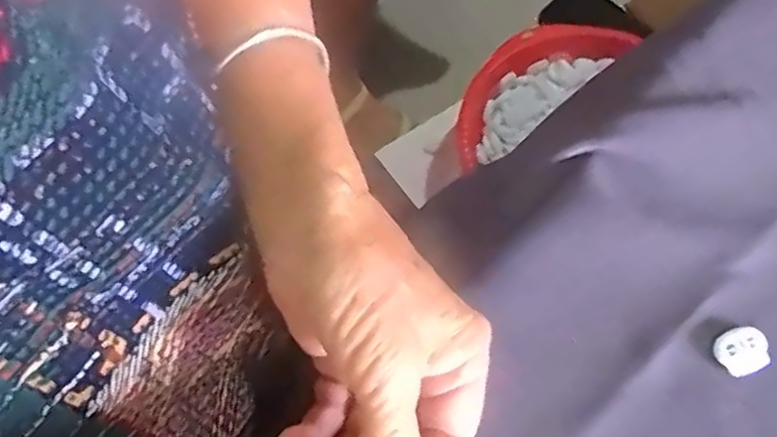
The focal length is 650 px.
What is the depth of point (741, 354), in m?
0.277
